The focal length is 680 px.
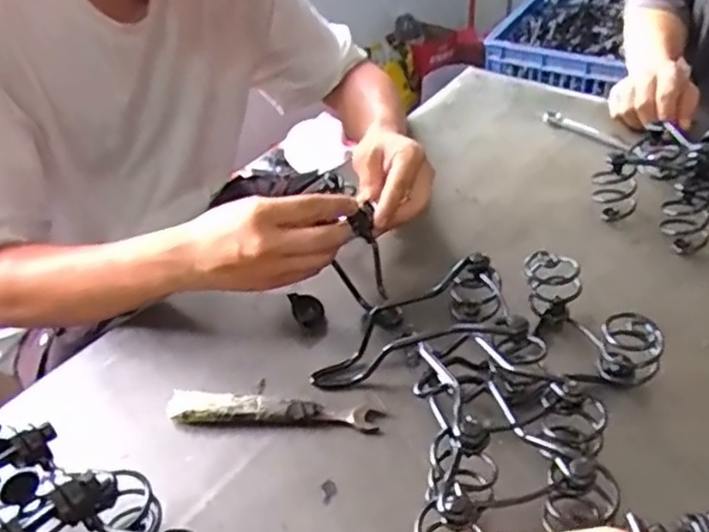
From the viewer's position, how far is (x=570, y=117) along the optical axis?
0.887 metres

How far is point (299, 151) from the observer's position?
141.2 centimetres

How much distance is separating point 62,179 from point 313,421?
454 mm

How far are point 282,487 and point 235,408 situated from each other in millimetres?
76

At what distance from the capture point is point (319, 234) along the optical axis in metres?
0.552

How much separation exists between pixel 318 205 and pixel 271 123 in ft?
1.731

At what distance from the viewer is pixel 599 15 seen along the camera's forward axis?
6.479 feet

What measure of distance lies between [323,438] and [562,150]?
0.479 m

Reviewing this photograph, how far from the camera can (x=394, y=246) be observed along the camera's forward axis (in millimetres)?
707

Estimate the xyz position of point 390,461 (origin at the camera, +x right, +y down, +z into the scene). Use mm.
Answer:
(26, 142, 498)

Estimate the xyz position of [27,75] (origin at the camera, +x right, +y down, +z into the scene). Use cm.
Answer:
(-36.0, -21.0, 75.6)

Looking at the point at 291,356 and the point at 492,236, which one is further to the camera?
the point at 492,236

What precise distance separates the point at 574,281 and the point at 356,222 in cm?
19.7

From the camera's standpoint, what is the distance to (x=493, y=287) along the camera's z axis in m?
0.582

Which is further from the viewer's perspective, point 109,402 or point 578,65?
point 578,65

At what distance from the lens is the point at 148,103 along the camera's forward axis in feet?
2.833

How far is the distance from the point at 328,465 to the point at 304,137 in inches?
39.54

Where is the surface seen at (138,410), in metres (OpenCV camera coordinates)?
(-0.179, 0.120, 0.567)

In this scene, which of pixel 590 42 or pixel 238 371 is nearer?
pixel 238 371

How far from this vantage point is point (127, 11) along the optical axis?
79.4 centimetres

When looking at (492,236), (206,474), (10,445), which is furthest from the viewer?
(492,236)

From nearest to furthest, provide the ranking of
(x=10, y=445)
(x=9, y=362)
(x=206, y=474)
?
(x=10, y=445) < (x=206, y=474) < (x=9, y=362)

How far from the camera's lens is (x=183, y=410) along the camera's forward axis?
542mm
